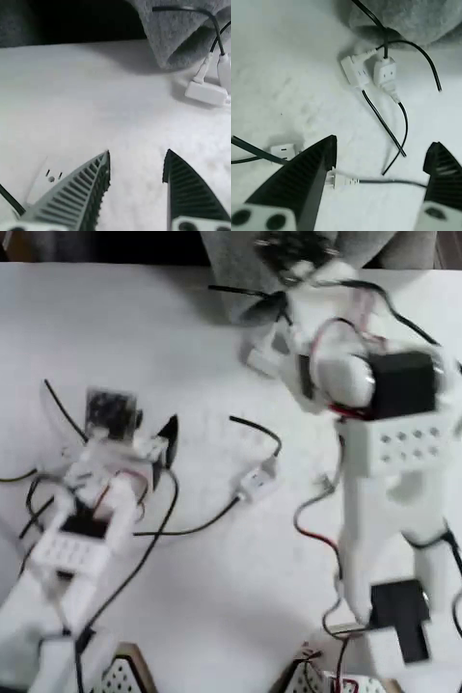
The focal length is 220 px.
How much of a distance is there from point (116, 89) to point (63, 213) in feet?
0.611

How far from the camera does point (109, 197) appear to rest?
18.9cm

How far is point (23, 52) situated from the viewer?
0.293m

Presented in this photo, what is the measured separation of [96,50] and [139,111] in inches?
4.54

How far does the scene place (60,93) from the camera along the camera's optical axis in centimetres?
25.1

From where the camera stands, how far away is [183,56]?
0.273m

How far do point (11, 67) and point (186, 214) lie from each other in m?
0.270

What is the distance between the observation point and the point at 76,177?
10.2 cm

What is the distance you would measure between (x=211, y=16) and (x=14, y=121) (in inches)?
9.11

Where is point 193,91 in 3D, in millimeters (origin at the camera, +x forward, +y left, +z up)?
(245, -88, 27)

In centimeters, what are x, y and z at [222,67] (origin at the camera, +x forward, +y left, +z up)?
(25.8, -12.7, 5.7)

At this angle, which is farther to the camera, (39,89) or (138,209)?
(39,89)

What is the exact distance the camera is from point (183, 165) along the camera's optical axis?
106mm

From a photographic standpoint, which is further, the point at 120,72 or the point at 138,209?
the point at 120,72

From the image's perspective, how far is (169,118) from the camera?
0.762 ft

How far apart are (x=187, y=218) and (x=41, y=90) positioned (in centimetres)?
22.0

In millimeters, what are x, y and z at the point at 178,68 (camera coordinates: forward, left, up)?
(278, -80, 60)

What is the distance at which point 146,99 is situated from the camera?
246 mm

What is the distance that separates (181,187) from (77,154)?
0.450 ft

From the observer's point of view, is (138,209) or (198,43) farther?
(198,43)

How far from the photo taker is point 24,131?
0.225 meters
